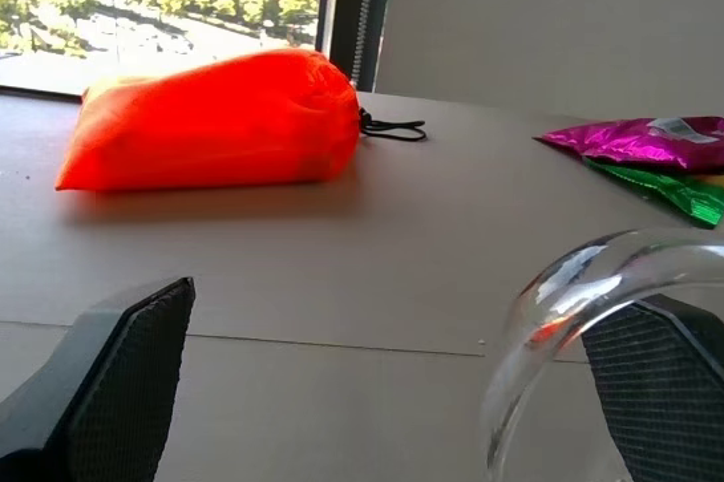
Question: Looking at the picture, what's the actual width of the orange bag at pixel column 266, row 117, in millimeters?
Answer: Around 67 mm

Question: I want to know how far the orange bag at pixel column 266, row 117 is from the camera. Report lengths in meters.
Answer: Around 0.290 m

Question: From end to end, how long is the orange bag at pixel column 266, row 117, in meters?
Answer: Around 0.159 m

